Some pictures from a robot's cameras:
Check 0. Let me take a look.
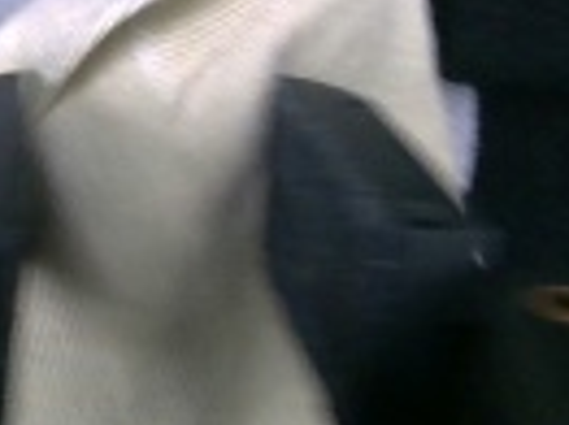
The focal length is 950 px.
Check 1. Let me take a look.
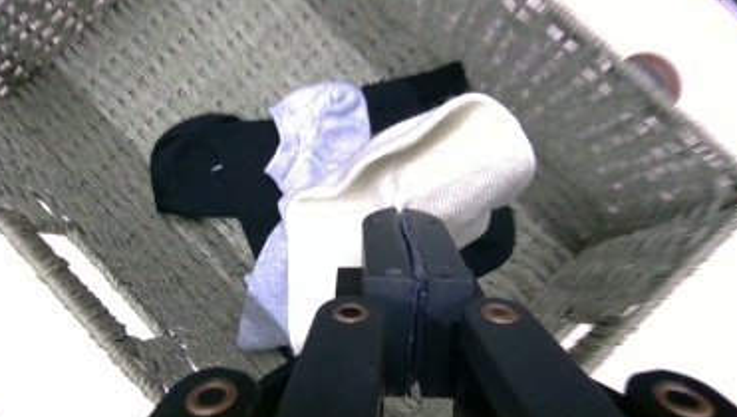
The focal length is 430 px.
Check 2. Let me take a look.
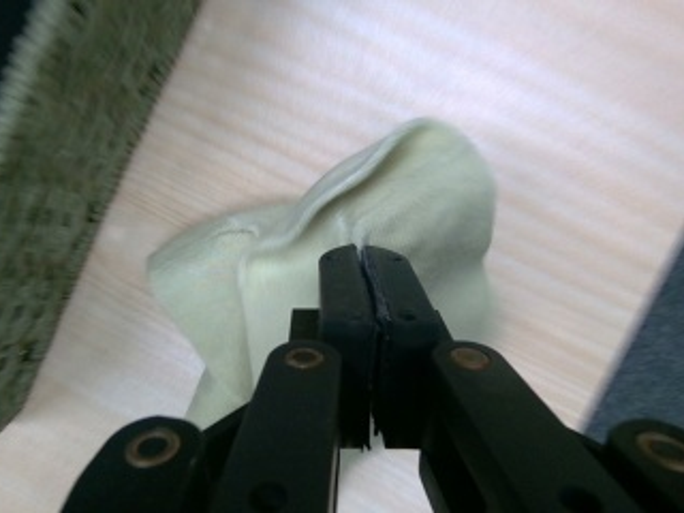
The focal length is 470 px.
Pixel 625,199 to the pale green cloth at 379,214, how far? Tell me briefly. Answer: Straight line: 0.093 m.
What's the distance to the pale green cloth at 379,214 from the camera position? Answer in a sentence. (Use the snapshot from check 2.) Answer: That's 0.163 m.
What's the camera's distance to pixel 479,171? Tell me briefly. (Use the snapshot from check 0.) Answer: Around 0.134 m.
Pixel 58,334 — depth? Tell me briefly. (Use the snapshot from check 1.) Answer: About 0.305 m from the camera.
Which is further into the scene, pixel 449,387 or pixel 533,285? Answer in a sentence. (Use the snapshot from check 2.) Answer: The farther one is pixel 533,285.
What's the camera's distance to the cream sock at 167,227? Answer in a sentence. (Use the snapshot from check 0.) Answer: The cream sock at 167,227 sits about 0.093 m away.
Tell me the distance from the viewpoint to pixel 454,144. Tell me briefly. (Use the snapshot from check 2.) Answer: 0.168 m or so.
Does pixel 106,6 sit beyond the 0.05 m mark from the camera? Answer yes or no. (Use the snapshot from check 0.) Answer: yes
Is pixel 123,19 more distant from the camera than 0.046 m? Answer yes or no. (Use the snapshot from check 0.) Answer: yes
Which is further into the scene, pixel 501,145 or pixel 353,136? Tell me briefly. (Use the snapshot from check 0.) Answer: Probably pixel 501,145.
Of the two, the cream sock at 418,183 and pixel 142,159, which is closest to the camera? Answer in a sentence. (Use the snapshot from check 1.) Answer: The closer one is the cream sock at 418,183.
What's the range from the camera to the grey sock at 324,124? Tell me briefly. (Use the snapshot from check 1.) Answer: Looks like 0.292 m.
